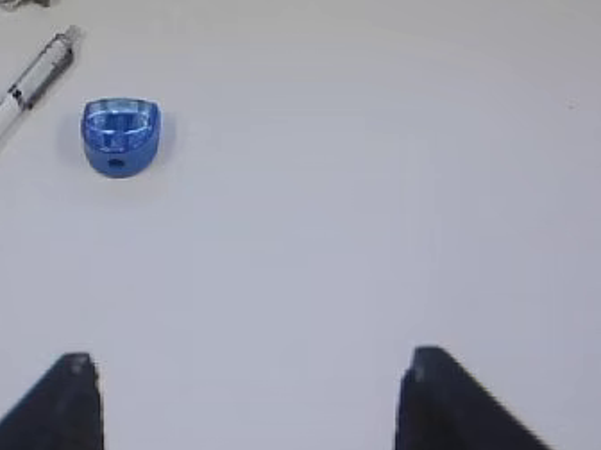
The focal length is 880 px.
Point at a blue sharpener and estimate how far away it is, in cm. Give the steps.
Pixel: (120, 127)
Endpoints: (121, 99), (121, 177)
Span in the image = 177 - 99 = 78 px
Real span ≈ 4.0 cm
Distance = focal length × real span / span in the image = 880 × 4.0 / 78 = 45.1 cm
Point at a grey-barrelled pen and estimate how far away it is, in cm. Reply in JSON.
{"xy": [58, 56], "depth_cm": 46.4}
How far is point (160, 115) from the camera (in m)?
0.432
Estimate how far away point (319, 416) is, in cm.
34.9
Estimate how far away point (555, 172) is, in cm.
42.6
